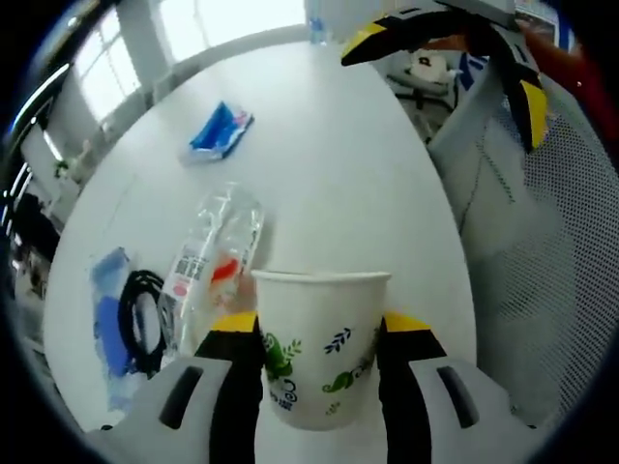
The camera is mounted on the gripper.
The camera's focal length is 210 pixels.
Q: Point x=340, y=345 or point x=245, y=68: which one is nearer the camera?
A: point x=340, y=345
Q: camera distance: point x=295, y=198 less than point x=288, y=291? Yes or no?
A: no
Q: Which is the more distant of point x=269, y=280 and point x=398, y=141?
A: point x=398, y=141
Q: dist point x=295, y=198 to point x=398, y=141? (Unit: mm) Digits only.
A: 169
